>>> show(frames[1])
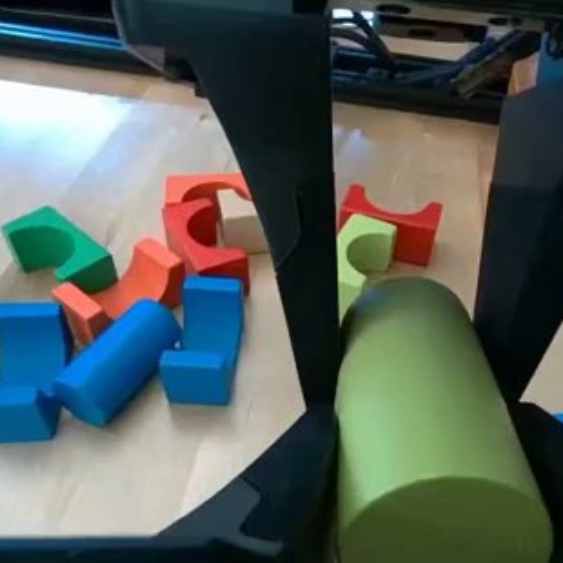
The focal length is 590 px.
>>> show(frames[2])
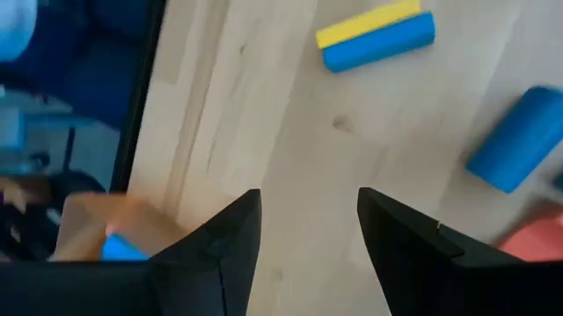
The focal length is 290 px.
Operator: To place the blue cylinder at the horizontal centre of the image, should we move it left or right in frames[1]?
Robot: Right
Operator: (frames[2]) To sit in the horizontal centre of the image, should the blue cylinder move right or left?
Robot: Left
